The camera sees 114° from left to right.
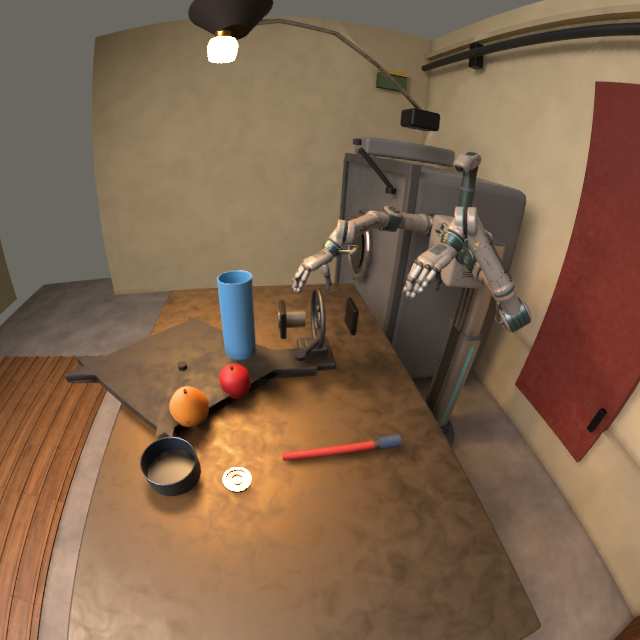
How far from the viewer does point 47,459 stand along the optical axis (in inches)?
52.82

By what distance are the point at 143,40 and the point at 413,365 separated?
3.72 metres

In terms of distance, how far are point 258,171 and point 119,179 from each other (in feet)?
4.74

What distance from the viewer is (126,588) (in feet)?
1.38

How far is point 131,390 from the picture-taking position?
0.89 m

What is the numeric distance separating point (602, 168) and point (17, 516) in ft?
11.73

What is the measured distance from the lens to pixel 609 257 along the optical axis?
3.655 feet

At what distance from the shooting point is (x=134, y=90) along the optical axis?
2.18 meters

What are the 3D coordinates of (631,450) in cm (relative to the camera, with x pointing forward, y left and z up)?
(99.7, -158.8, -66.5)

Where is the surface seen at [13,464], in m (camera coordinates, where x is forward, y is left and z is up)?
(1.213, 1.909, -0.900)

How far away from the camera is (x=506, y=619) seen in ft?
1.26

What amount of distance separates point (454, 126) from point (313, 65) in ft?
4.73

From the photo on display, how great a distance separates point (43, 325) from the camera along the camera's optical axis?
256.0cm

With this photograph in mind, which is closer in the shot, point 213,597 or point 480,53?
point 213,597

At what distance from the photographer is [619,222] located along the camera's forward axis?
40.16 inches

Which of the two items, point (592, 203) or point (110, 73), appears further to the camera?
point (110, 73)

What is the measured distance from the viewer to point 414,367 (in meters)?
1.99

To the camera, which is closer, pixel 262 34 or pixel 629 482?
pixel 629 482

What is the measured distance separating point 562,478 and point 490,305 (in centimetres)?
120.2

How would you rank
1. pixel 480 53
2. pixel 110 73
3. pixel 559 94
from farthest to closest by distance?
pixel 110 73
pixel 480 53
pixel 559 94

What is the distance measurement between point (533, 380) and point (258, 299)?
171.9cm

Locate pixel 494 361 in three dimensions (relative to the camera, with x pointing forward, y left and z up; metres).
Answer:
(2.141, -1.293, -0.307)

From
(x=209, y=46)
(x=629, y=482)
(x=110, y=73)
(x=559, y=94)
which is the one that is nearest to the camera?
(x=209, y=46)
